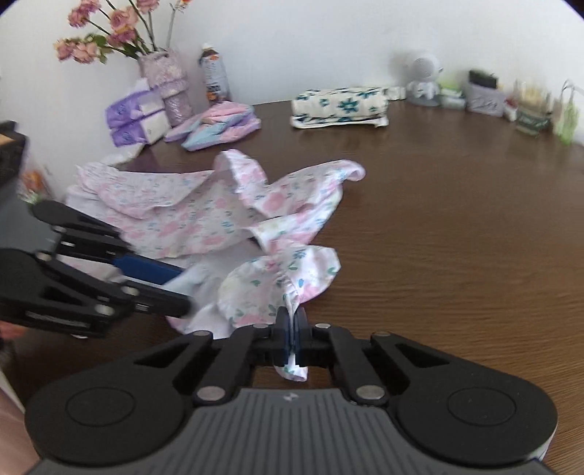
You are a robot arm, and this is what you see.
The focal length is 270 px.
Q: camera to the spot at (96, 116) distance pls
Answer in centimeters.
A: 75.5 centimeters.
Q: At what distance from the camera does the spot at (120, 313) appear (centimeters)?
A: 13.0 centimeters.
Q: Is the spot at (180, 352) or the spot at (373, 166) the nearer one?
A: The spot at (180, 352).
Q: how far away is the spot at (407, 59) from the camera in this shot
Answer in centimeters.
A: 47.7 centimeters.
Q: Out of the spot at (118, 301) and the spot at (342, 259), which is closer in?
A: The spot at (118, 301).
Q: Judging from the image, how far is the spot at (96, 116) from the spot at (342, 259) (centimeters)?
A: 108.4 centimeters.
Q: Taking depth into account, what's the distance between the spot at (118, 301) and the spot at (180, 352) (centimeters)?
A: 8.7 centimeters.
